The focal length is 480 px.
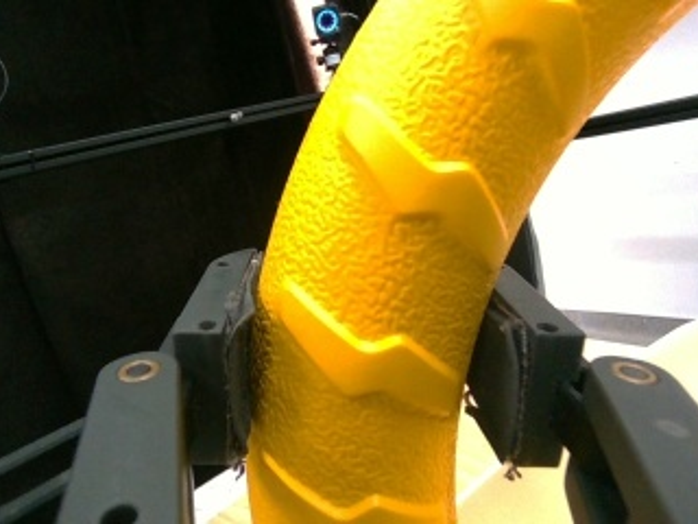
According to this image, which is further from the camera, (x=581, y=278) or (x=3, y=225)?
(x=581, y=278)

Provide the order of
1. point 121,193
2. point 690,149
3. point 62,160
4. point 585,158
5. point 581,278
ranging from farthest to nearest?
1. point 581,278
2. point 585,158
3. point 690,149
4. point 121,193
5. point 62,160

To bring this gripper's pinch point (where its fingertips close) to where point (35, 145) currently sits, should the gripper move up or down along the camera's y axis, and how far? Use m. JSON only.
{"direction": "up", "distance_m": 0.239}

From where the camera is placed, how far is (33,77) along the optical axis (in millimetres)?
889

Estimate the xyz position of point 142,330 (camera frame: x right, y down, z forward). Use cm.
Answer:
(-48.2, 16.1, 107.4)

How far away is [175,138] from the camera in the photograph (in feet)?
3.26

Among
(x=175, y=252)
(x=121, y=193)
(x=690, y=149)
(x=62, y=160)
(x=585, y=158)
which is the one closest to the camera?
(x=62, y=160)

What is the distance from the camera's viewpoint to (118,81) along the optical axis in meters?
1.00

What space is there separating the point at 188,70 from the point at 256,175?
29.5cm

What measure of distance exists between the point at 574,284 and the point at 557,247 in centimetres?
15.1

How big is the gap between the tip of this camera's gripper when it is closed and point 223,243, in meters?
1.11

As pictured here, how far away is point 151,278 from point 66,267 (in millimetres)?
180

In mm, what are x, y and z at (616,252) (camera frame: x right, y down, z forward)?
(875, -32, 1619)

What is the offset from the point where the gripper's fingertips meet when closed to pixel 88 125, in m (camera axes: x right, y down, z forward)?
(-0.552, -0.295, 0.848)

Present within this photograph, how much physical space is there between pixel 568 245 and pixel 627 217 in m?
0.21

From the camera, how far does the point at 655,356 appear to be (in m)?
0.23

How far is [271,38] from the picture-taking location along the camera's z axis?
124.1cm

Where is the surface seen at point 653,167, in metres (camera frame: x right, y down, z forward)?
(0.903, -0.283, 1.473)

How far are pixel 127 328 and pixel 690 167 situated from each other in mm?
1581

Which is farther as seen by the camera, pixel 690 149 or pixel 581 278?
pixel 581 278

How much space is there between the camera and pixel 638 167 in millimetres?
1500

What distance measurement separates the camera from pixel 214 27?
1.14 metres

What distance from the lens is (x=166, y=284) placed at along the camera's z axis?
3.608 feet

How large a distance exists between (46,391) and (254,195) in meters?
0.65

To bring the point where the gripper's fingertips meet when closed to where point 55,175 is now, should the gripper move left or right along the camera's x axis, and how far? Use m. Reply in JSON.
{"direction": "left", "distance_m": 0.614}

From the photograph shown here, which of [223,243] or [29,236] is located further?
[223,243]

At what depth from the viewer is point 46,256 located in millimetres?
947
